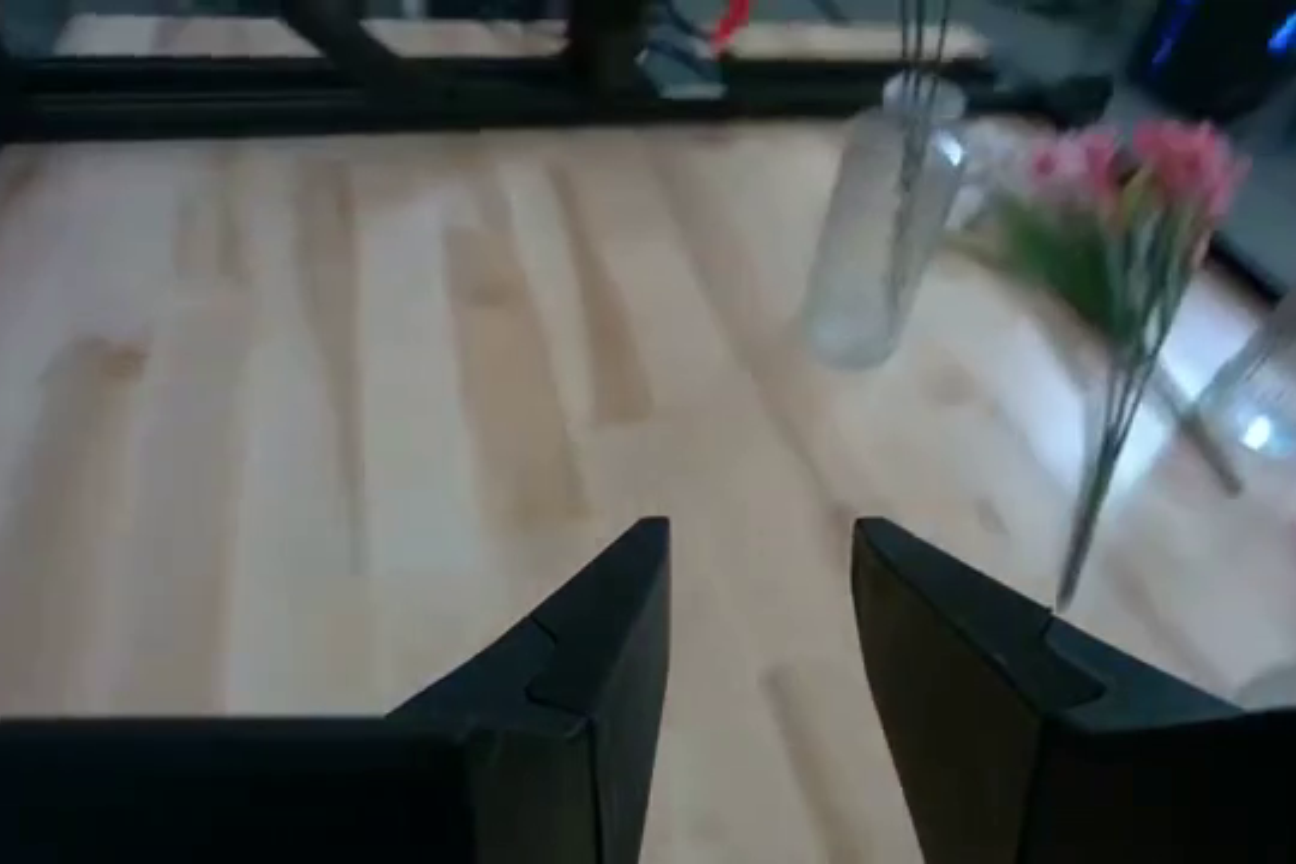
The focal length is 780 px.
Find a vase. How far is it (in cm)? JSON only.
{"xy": [906, 154], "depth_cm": 33.0}
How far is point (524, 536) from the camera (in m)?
0.310
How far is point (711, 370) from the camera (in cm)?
39.1
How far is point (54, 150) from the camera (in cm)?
44.7
